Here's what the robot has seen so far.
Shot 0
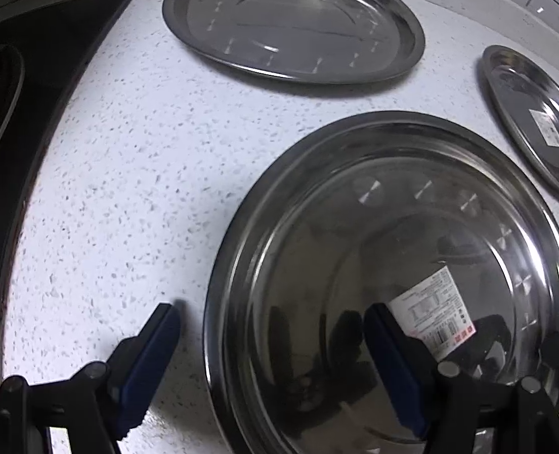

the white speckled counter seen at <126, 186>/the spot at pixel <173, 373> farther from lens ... white speckled counter seen at <126, 186>
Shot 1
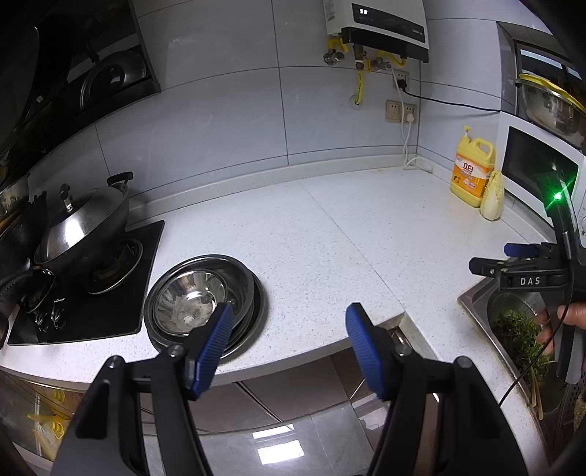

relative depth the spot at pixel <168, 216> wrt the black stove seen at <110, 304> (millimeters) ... 276
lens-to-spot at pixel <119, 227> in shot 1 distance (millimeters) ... 393
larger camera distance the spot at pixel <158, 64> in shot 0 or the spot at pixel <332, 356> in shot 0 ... spot at pixel <158, 64> in shot 0
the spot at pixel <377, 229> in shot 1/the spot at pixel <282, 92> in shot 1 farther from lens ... spot at pixel <282, 92> in shot 1
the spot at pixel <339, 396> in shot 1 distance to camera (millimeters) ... 697
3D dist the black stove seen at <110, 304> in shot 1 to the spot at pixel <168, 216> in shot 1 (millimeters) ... 350
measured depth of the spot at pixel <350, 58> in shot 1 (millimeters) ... 521
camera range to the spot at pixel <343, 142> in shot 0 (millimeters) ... 133
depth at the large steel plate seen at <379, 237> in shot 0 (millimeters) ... 133
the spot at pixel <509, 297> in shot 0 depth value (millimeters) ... 130
